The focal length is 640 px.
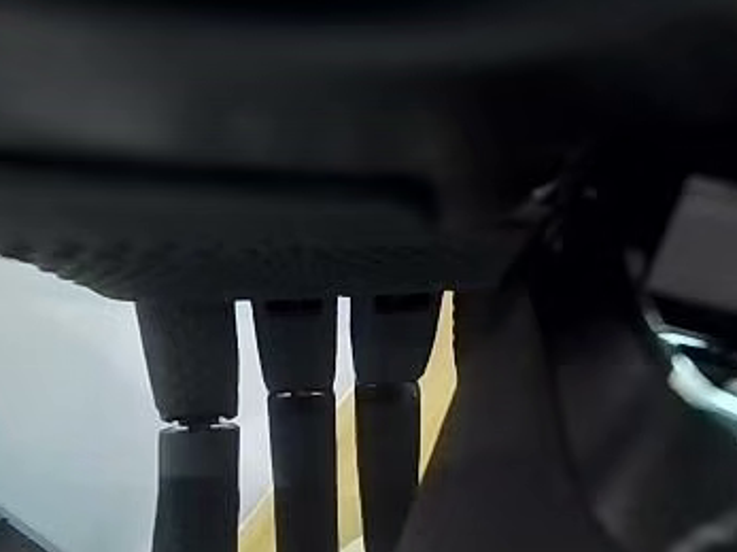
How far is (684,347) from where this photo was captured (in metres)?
0.056

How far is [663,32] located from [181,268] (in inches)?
2.18

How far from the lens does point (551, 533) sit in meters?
0.061

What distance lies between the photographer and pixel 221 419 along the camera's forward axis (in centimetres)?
13.1

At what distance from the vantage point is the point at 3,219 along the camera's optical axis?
6.2cm

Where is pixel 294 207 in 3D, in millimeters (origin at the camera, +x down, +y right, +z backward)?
(-7, -7, -64)

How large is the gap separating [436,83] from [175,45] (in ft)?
0.067

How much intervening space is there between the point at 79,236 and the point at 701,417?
0.199 ft

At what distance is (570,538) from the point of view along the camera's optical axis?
59mm

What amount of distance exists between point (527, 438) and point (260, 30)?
0.043m

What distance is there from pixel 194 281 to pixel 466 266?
0.034 metres

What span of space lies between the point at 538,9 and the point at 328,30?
1.6 centimetres

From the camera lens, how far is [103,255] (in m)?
0.072

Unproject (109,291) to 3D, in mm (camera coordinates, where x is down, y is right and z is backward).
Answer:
(2, -34, -84)

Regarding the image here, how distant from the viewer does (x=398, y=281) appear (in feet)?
0.271

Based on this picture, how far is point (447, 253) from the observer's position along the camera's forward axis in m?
0.073

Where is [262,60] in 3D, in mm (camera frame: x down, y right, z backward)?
(-17, -8, -53)

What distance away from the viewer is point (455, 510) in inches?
2.86
